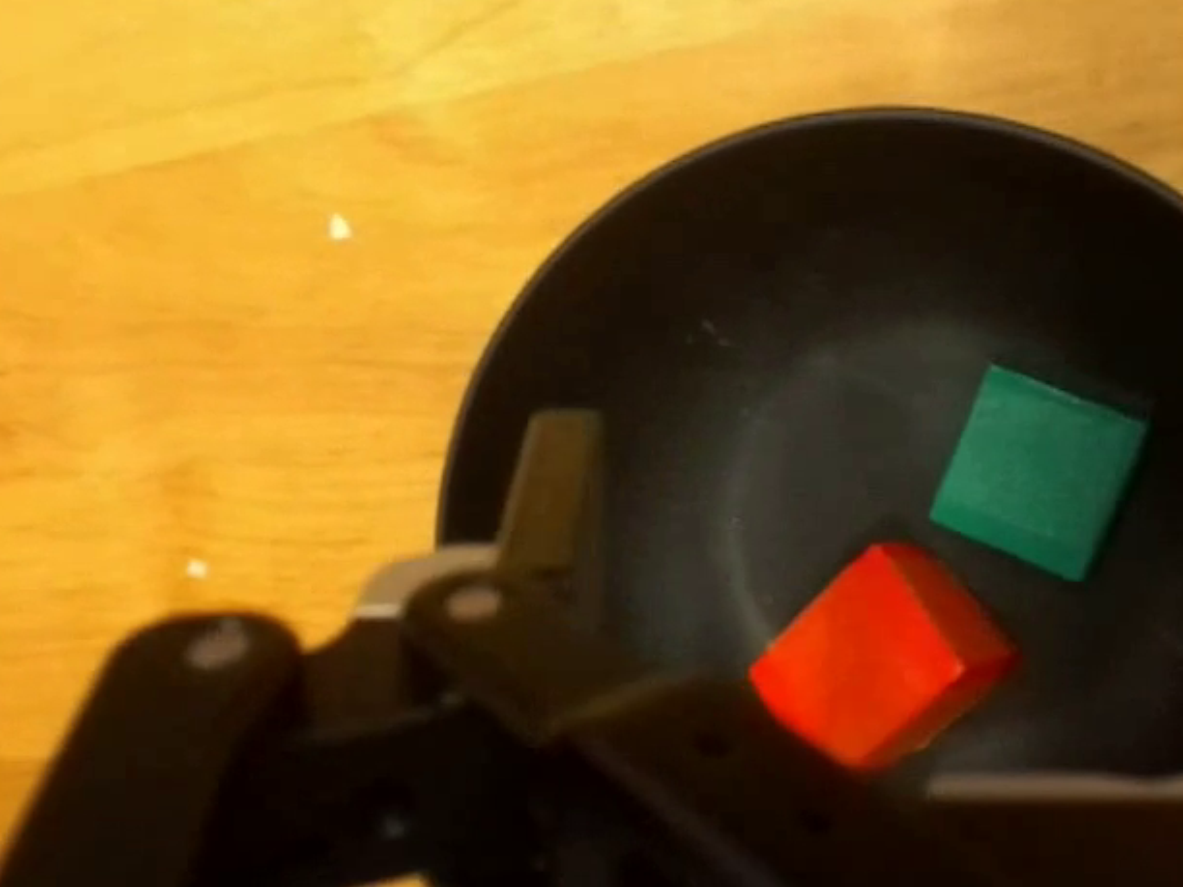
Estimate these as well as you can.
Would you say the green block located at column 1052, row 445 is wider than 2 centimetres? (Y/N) Y
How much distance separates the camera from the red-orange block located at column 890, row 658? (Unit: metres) 0.265 metres
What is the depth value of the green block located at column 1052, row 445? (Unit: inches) 11.0 inches
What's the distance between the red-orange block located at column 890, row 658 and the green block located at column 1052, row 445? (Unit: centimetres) 5.4 centimetres
